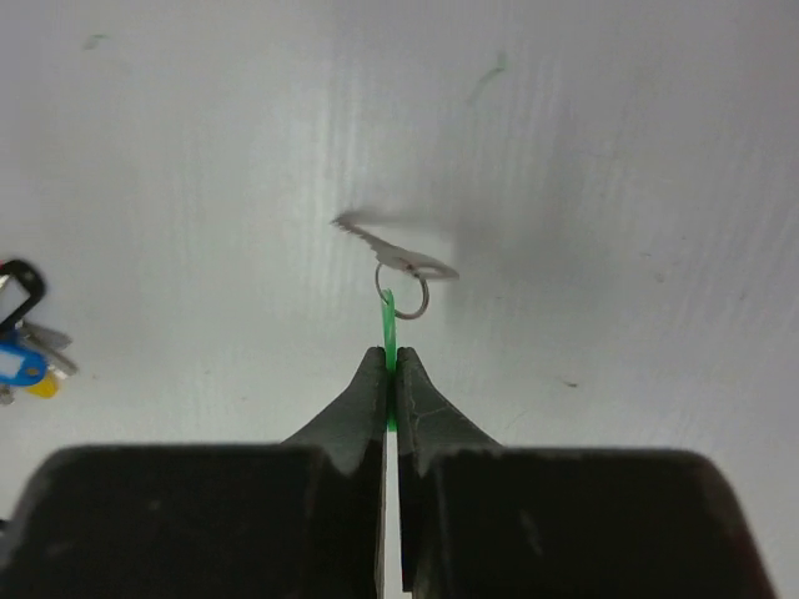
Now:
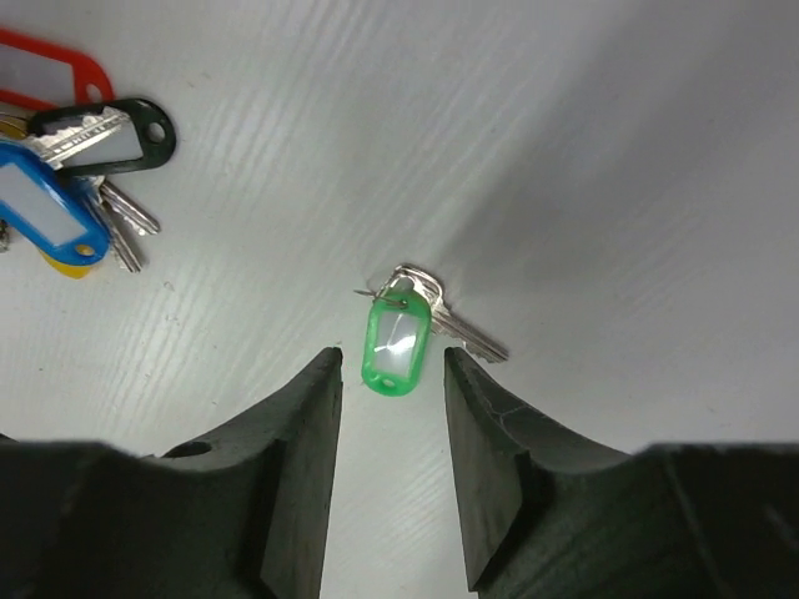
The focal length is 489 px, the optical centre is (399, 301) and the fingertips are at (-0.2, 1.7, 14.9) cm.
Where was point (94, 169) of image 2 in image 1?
[9, 317]
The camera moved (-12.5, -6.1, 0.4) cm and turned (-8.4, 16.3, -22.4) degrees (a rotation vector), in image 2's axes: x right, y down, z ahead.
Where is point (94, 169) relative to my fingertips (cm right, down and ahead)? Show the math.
In image 1: (9, 317)
Lens distortion: small
With the camera's turn undone = (9, 317) rotated by (8.4, -16.3, 22.4) degrees = (-262, -6)
Shift in x = -262 - 94 = -356 px
Pixels from centre = -262 - 399 = -661 px
Depth = (focal length * move right - pixels from centre * move ahead) / shift = (489 * (-12.5) - (-661) * 0.4) / (-356) = (-6112.5 - (-264.4)) / (-356) = -5848.1 / (-356) = 16.4 cm
Right of the camera: about -10.4 cm
Down from the camera: about -4.5 cm
From the fingertips = (right, down, depth) - fingertips = (-10.4, -4.5, 16.4) - (-0.2, 1.7, 14.9) = (-10.2, -6.2, 1.5) cm
Between the fingers? no
